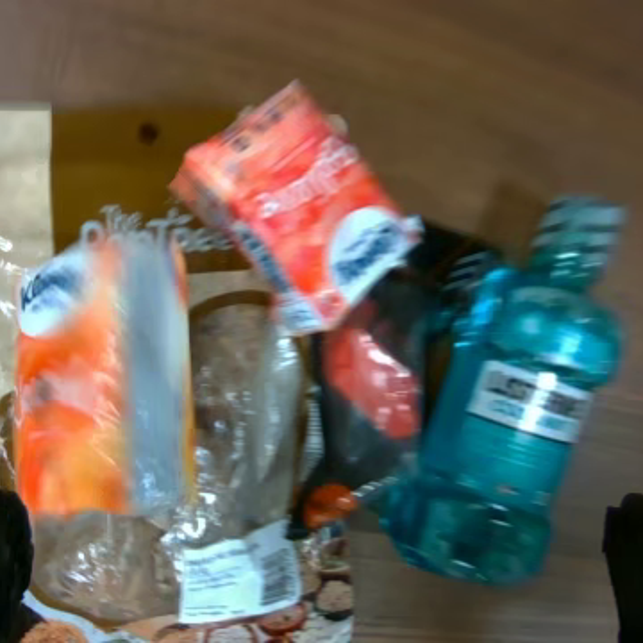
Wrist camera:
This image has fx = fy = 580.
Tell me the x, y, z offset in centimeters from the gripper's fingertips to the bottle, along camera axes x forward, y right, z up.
(14.4, 9.0, 2.6)
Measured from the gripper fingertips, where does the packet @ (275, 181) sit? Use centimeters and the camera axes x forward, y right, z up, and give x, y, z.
(9.3, -1.5, 8.0)
